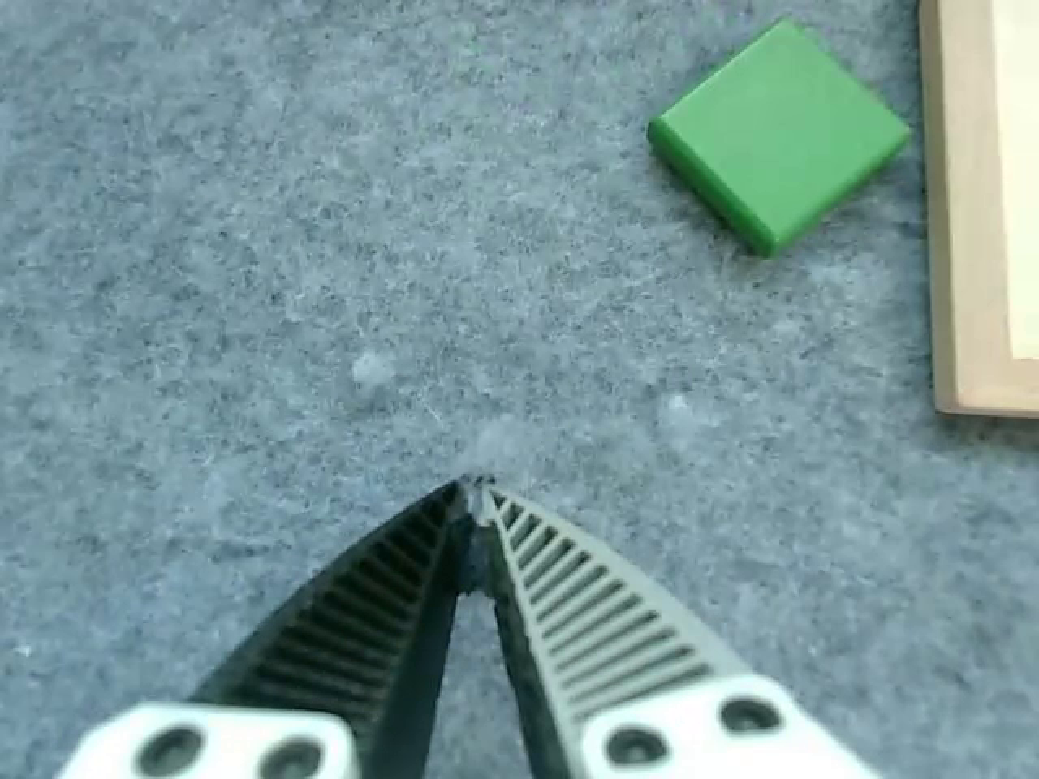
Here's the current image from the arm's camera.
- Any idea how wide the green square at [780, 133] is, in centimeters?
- 3.6 cm
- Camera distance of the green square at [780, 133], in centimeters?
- 13.9 cm
